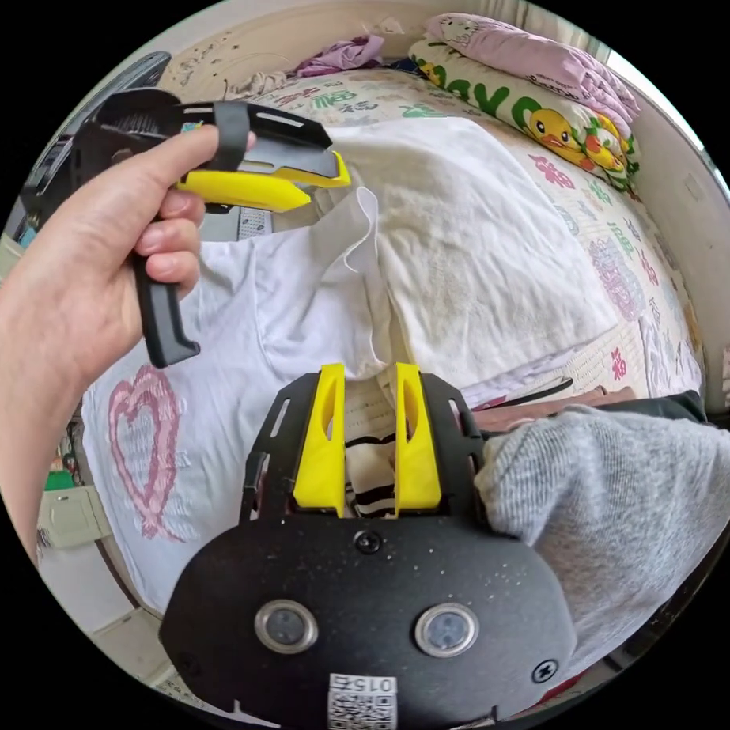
* **the spot at pixel [540, 395] distance to camera:** 8.1 inches
* **the spot at pixel [243, 343] range from camera:** 9.5 inches
* **depth at the spot at pixel [289, 246]:** 10.5 inches
* **camera depth of the spot at pixel [285, 342]:** 9.5 inches
* **distance from the spot at pixel [285, 342] to the spot at pixel [358, 327]:** 3.4 inches
* **depth of the spot at pixel [465, 301]:** 6.6 inches
* **camera range to the spot at pixel [358, 327]:** 9.1 inches
* **camera-to-spot at pixel [210, 387] distance:** 9.1 inches
